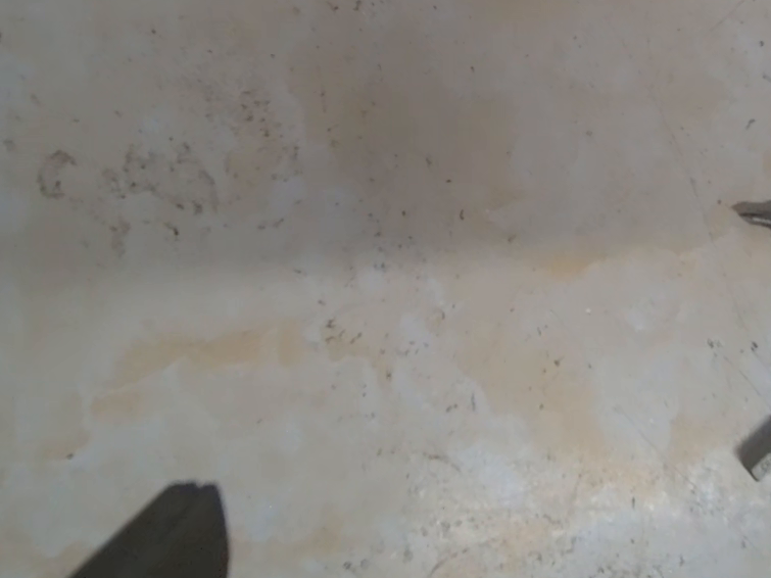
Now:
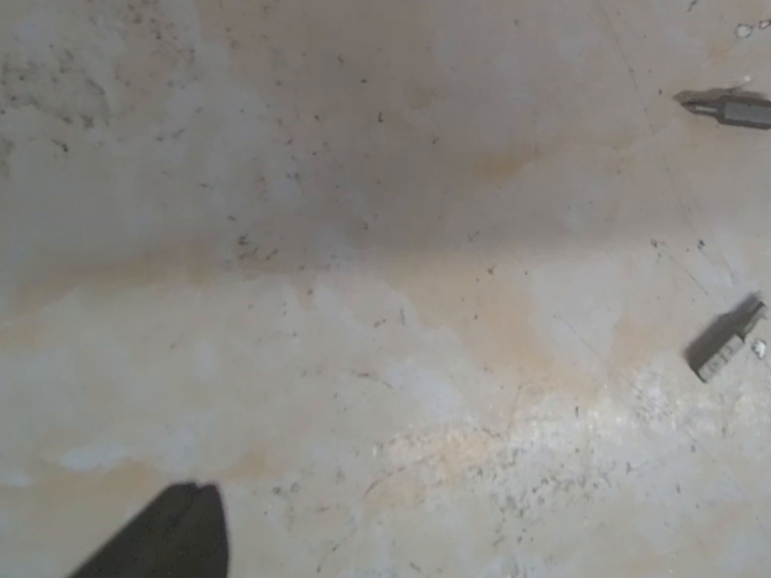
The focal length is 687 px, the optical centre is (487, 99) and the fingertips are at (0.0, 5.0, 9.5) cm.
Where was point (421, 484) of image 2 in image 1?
[483, 567]
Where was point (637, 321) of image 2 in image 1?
[693, 417]
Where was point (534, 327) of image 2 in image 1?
[596, 418]
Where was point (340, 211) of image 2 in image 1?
[421, 301]
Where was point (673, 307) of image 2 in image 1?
[727, 406]
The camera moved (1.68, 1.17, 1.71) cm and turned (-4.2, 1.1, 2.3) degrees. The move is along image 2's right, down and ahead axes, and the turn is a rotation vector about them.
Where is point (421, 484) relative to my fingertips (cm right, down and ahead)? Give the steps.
Match in image 1: (483, 567)
Lens distortion: small
Corrected for the turn = (483, 567) rotated by (4.2, -1.1, -2.3) degrees = (487, 497)
Shift in x = 487 - 421 = 66 px
Pixels from centre = 487 - 487 = 0 px
Depth = (focal length * move right - pixels from centre * move ahead) / shift = (687 * 1.68 - 0 * 1.71) / 66 = (1154.16 - 0) / 66 = 1154.16 / 66 = 17.5 cm
Right of the camera ~ -1.7 cm
Down from the camera ~ 9.2 cm
From the fingertips = (right, down, depth) - fingertips = (-1.7, 9.2, 17.5) - (0.0, 5.0, 9.5) = (-1.7, 4.2, 8.0) cm
Between the fingers? no
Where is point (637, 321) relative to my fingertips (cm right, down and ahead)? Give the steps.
Match in image 1: (693, 417)
Lens distortion: small
Corrected for the turn = (693, 417) rotated by (4.2, -1.1, -2.3) degrees = (684, 348)
Shift in x = 684 - 637 = 47 px
Pixels from centre = 684 - 487 = 197 px
Depth = (focal length * move right - pixels from centre * move ahead) / shift = (687 * 1.68 - 197 * 1.71) / 47 = (1154.16 - 336.87) / 47 = 817.29 / 47 = 17.4 cm
Right of the camera ~ 3.8 cm
Down from the camera ~ 5.2 cm
From the fingertips = (right, down, depth) - fingertips = (3.8, 5.2, 17.4) - (0.0, 5.0, 9.5) = (3.8, 0.2, 7.9) cm
Between the fingers? no
